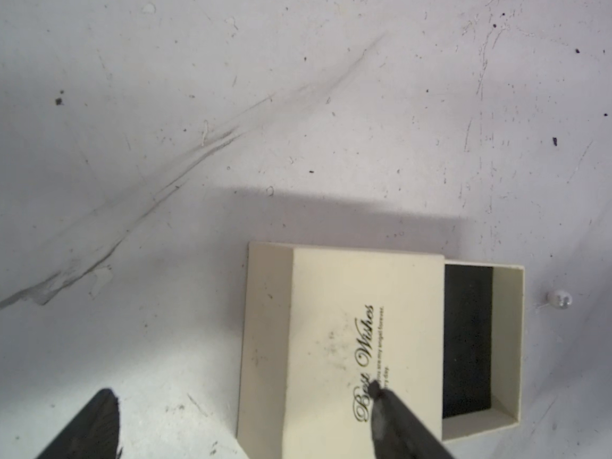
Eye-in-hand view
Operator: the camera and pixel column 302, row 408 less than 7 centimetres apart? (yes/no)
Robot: No.
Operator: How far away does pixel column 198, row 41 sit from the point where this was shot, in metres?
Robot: 0.138 metres.
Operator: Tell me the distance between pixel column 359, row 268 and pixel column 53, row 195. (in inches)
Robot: 4.5 inches.
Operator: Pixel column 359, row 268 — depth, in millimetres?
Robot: 143 millimetres.
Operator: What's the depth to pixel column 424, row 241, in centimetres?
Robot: 21.4 centimetres.
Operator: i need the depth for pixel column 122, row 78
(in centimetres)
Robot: 12.3 centimetres.
